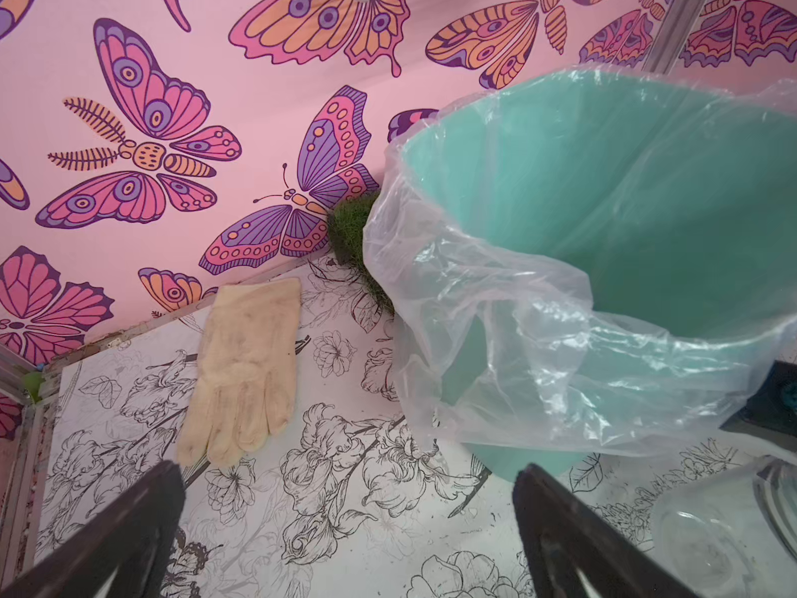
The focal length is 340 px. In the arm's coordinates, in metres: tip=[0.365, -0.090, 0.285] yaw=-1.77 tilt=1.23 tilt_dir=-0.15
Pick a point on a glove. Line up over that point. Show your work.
Glove: pixel (243, 398)
Where the gripper would land: (391, 582)
Gap right in the image ≈ -0.164 m
Gap up in the image ≈ 0.164 m
Image right, in the arm's axes = (cos(yaw), sin(yaw)) = (cos(-1.77), sin(-1.77)) = (-0.198, -0.980)
Image up, in the arm's axes = (-sin(yaw), cos(yaw)) = (0.980, -0.198)
Move = gap right * image right + gap up * image up = -0.164 * (-0.198, -0.980) + 0.164 * (0.980, -0.198) = (0.193, 0.128) m
New position = tip + move = (0.365, -0.090) + (0.193, 0.128) = (0.558, 0.038) m
Length of the move = sqrt(0.193^2 + 0.128^2) = 0.232 m
Lined up before the move (within 0.02 m)? 0.232 >= 0.02, so no
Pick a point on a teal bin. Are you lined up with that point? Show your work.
Teal bin: pixel (604, 244)
Where the gripper would land: (391, 582)
Gap right in the image ≈ 0.227 m
Gap up in the image ≈ 0.219 m
Image right, in the arm's axes = (cos(yaw), sin(yaw)) = (cos(-1.77), sin(-1.77)) = (-0.198, -0.980)
Image up, in the arm's axes = (-sin(yaw), cos(yaw)) = (0.980, -0.198)
Move = gap right * image right + gap up * image up = 0.227 * (-0.198, -0.980) + 0.219 * (0.980, -0.198) = (0.170, -0.266) m
New position = tip + move = (0.365, -0.090) + (0.170, -0.266) = (0.535, -0.356) m
Length of the move = sqrt(0.170^2 + (-0.266)^2) = 0.316 m
Lined up (within 0.02 m)? 0.316 >= 0.02, so no
